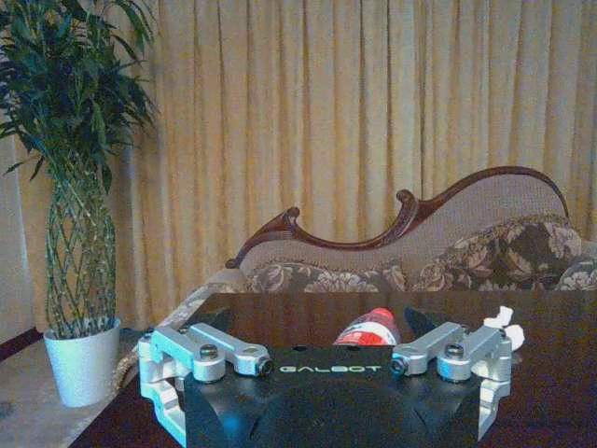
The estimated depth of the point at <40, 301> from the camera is 92.9 in.
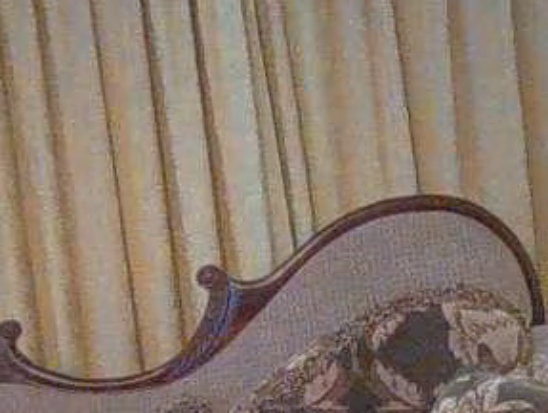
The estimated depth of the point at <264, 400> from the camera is 64.4 in.
